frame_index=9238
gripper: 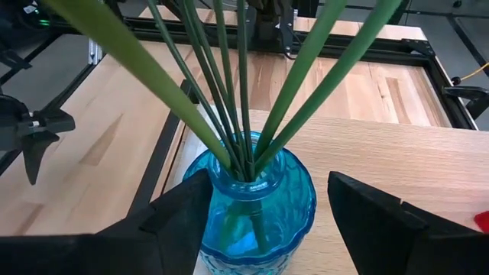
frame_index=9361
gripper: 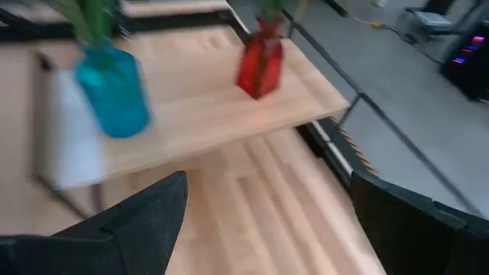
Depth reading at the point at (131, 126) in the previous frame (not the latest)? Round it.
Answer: About 44 cm.
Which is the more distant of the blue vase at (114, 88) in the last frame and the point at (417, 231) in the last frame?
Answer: The blue vase at (114, 88) in the last frame.
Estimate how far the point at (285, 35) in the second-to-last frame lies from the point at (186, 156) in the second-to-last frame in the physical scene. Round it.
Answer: About 45 cm.
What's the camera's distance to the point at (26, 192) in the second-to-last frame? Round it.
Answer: About 36 cm.
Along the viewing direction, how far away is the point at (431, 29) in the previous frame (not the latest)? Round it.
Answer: About 238 cm.
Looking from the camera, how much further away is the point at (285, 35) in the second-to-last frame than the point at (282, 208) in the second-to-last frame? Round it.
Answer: About 46 cm.
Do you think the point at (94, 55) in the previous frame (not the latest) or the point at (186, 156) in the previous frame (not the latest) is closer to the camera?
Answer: The point at (186, 156) in the previous frame (not the latest).
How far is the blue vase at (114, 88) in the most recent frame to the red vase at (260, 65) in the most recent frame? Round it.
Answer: About 18 cm.
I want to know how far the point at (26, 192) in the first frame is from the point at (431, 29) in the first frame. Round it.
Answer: About 313 cm.
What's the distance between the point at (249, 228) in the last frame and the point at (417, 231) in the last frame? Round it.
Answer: About 36 cm.
